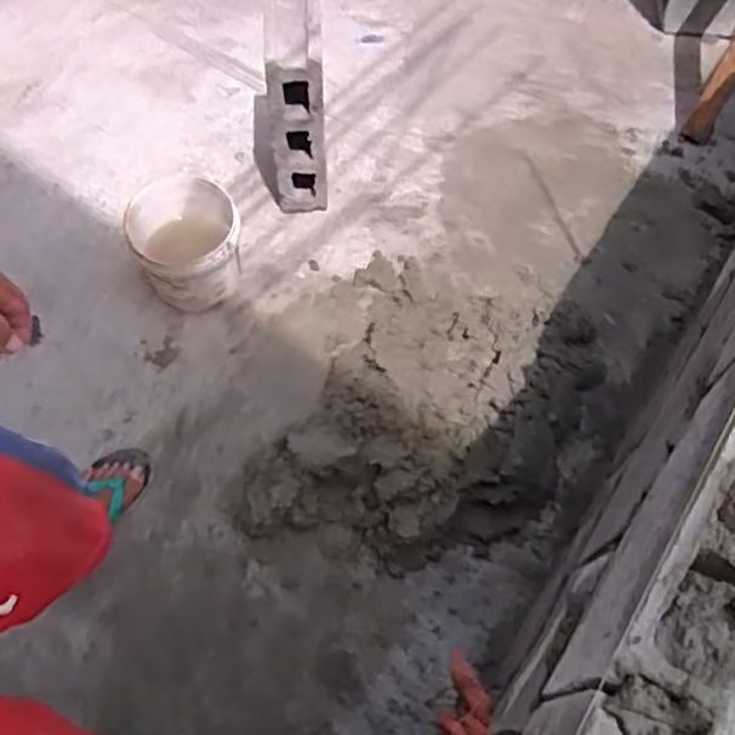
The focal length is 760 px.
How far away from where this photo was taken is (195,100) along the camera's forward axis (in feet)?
5.869

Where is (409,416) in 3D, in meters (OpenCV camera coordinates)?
(0.073, 0.086, 1.335)

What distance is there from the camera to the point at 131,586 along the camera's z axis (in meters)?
1.248

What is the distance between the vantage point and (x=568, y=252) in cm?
159.5

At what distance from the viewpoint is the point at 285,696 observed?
119.5cm

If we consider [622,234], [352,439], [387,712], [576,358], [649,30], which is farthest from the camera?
[649,30]

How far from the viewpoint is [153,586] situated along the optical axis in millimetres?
1251

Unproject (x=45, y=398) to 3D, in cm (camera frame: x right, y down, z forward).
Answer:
(-59.0, 5.7, 139.7)

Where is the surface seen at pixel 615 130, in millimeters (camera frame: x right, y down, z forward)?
(574, -549, 1764)

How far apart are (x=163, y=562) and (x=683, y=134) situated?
57.95 inches

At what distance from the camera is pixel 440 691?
1.186 meters

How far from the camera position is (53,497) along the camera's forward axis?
759 mm

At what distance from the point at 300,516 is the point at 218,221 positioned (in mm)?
599

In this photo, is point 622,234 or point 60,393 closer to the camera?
point 60,393

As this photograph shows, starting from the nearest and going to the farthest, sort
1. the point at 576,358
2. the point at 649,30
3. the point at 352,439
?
the point at 352,439 < the point at 576,358 < the point at 649,30

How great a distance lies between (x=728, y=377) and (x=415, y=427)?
0.604 meters

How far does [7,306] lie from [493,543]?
0.905 metres

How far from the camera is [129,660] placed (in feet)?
3.949

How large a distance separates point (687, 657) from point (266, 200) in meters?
1.296

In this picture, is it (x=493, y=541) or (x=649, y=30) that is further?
(x=649, y=30)

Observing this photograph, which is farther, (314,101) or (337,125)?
(337,125)

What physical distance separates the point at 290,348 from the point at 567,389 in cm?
52.6

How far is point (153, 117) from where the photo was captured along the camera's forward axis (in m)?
1.765
